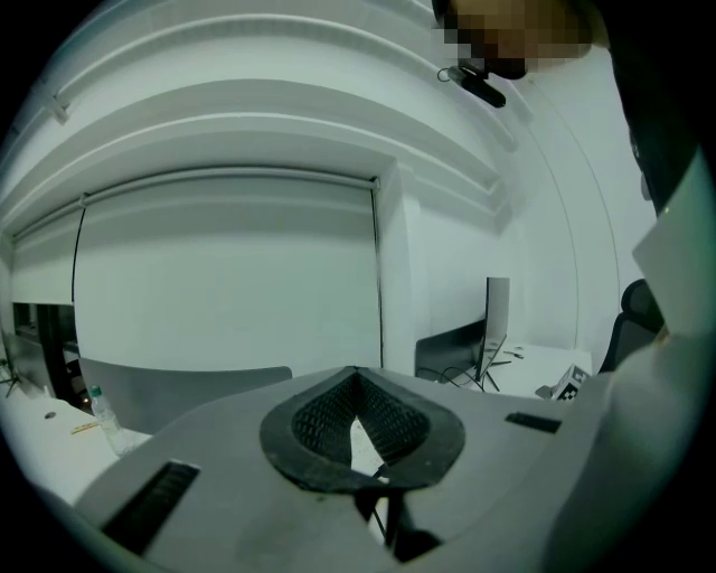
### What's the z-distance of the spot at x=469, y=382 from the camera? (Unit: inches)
24.8 inches

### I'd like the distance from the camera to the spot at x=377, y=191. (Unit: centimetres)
83.2 centimetres

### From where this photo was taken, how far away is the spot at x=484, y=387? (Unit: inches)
22.0 inches

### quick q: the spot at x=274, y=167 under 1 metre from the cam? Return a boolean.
true

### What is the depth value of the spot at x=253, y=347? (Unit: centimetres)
59.0 centimetres

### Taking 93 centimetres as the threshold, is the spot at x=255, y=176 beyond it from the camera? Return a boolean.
false

